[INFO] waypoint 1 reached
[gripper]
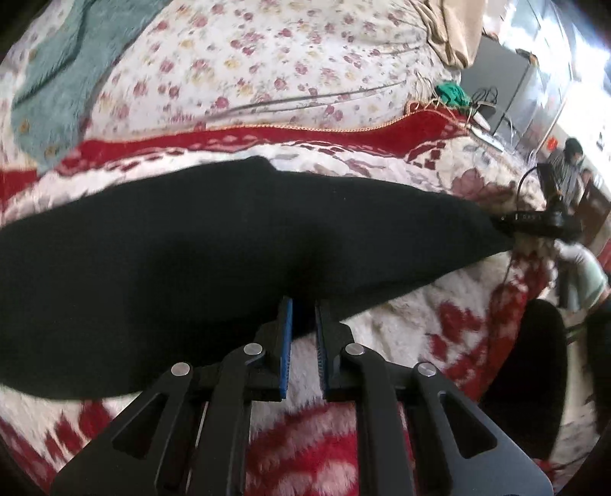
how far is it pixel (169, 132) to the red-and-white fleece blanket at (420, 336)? 44.9 centimetres
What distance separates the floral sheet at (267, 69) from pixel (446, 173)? 41.1 centimetres
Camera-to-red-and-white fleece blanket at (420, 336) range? 15.2 centimetres
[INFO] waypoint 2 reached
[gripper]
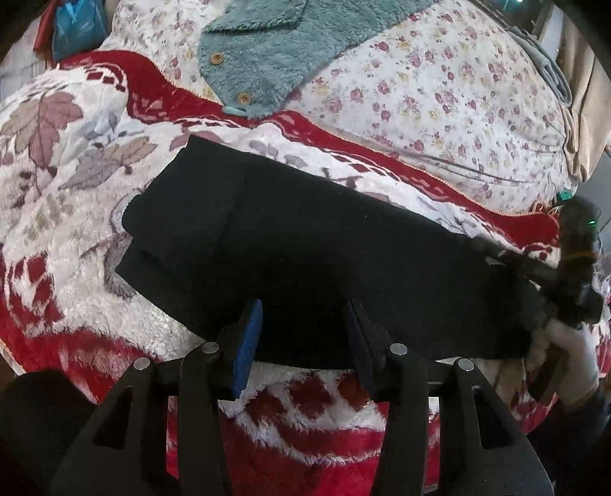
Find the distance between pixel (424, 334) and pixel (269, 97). 41.6 centimetres
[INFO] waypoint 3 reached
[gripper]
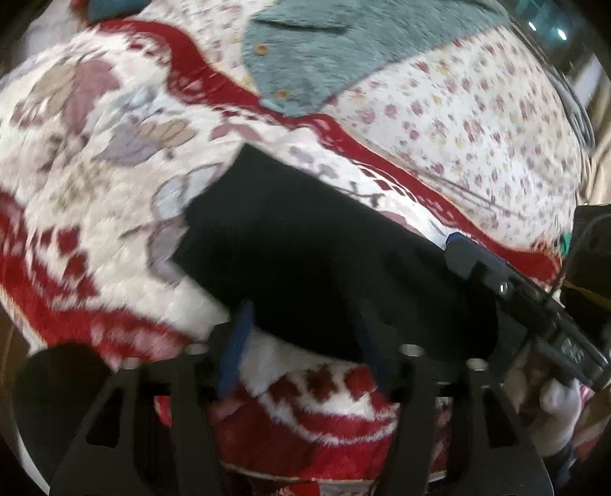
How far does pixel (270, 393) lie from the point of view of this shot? 13.4 centimetres
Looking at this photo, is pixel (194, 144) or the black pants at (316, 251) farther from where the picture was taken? pixel (194, 144)
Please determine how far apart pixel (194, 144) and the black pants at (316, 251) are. 18.5 centimetres
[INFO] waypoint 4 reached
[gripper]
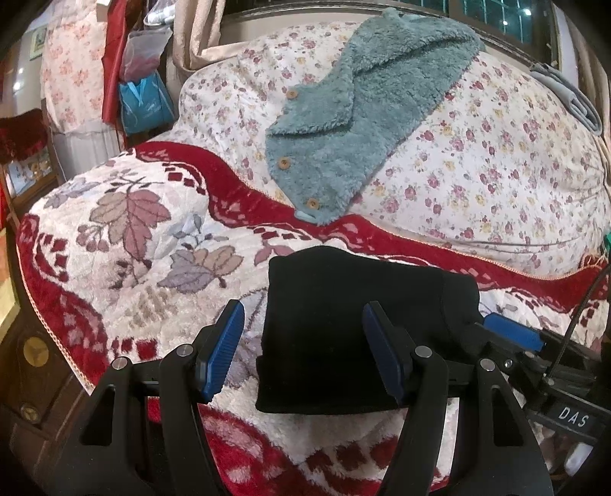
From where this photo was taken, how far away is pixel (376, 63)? 38.2 centimetres
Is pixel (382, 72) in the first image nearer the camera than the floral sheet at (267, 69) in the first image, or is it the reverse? the floral sheet at (267, 69) in the first image
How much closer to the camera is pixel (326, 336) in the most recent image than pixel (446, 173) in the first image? 25.1 centimetres
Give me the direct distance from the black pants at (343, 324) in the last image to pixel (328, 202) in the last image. 35.3 centimetres
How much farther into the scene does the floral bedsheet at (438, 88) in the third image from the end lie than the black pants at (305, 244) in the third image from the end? 21.2 centimetres
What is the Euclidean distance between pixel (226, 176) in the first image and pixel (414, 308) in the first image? 17.1 centimetres
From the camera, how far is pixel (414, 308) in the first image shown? 16.6 centimetres
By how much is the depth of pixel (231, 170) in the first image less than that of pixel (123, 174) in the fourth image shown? 21.3 centimetres
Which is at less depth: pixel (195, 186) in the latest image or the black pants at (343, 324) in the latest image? the black pants at (343, 324) in the latest image
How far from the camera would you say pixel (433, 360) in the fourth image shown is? 6.6 centimetres
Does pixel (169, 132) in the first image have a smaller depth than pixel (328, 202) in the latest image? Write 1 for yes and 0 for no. 1
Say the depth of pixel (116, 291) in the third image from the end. 11.1 centimetres
